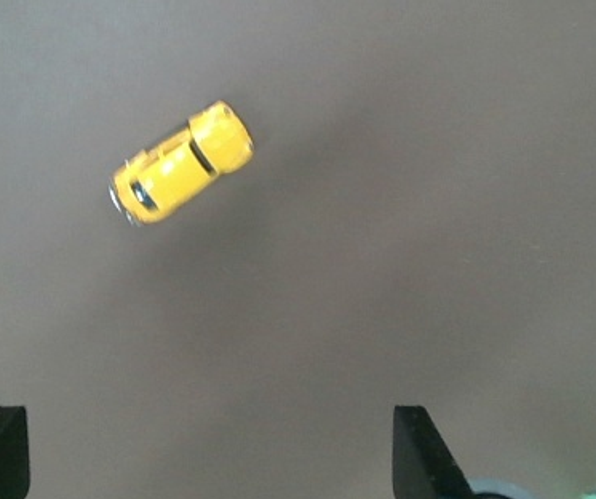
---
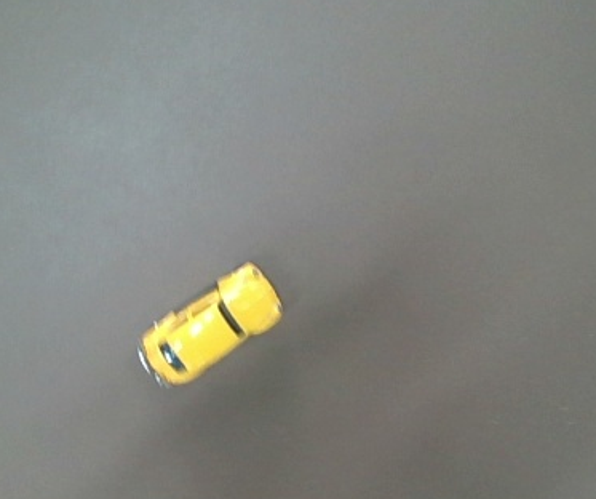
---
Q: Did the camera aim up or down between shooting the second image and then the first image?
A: down
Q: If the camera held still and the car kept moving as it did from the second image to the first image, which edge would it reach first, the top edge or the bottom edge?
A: the top edge
